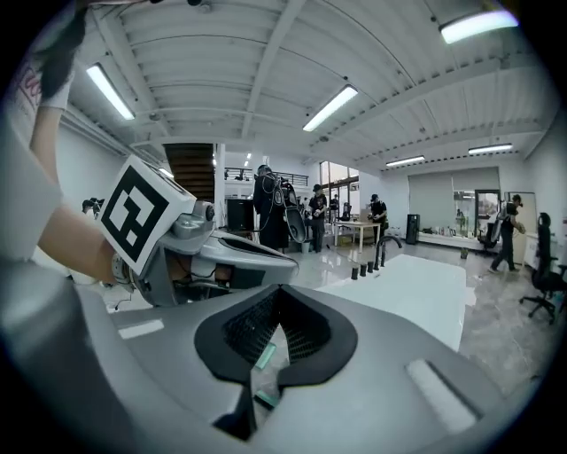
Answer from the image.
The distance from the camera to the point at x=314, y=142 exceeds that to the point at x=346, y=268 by 0.83 m.
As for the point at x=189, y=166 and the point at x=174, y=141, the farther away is the point at x=189, y=166.
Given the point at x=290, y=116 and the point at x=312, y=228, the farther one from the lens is the point at x=312, y=228.
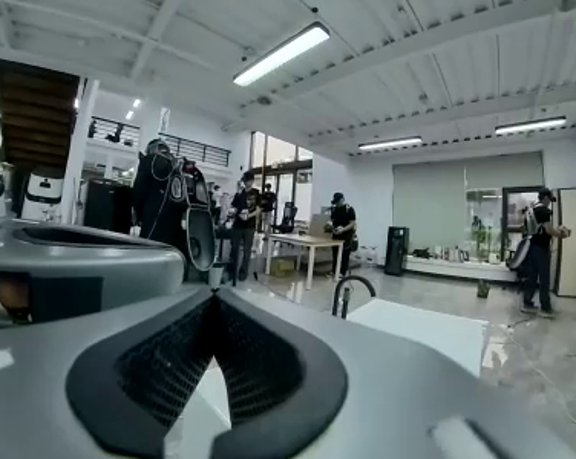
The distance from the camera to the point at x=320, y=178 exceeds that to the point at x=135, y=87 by 3.39 m.
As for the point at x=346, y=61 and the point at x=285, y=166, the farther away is the point at x=285, y=166.
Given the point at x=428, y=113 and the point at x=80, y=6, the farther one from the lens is the point at x=428, y=113.
